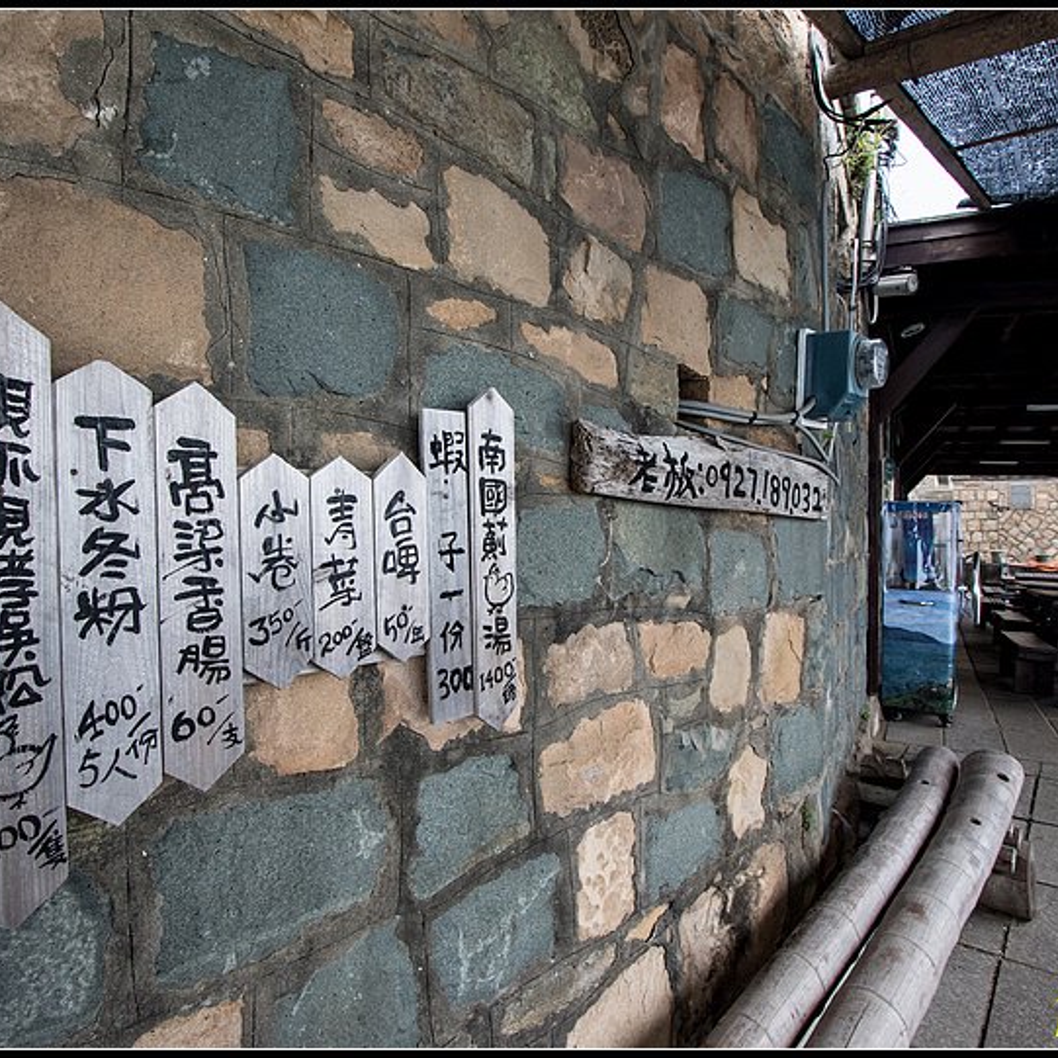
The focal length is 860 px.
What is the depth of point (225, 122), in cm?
119.1
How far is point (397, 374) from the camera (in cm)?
138.6
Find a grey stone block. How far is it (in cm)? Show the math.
Position in the image: (263, 875)
Edge pixels: (163, 929), (386, 810)
Apparent size = sqrt((386 - 163)^2 + (929 - 810)^2) = 253 px
Actual size: about 36.2 cm
Distance from the camera = focal length * actual size / apparent size = 860 * 36.2 / 253 = 123.1 cm
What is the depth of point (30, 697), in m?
1.014
